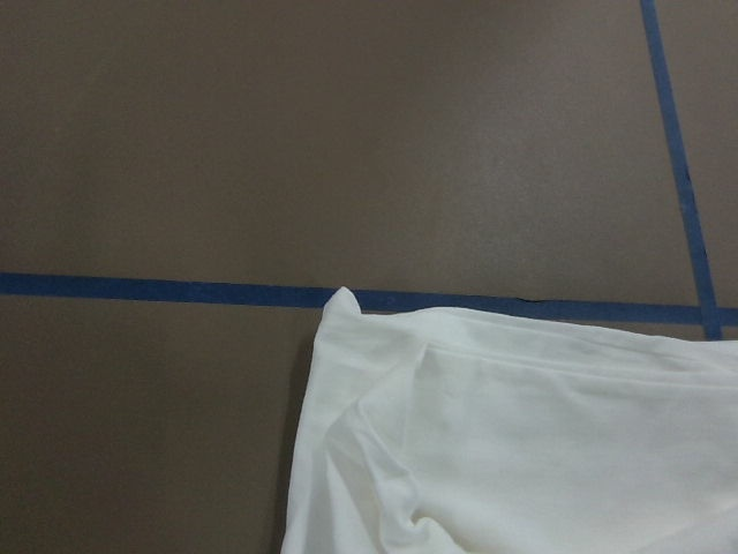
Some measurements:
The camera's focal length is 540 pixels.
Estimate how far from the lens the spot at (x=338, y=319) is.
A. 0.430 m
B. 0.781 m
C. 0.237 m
C.
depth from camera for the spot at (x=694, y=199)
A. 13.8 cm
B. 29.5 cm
B.
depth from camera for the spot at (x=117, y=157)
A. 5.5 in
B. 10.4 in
B.
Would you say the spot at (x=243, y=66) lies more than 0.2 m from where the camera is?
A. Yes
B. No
A.
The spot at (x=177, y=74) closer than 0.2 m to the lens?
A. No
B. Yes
A.
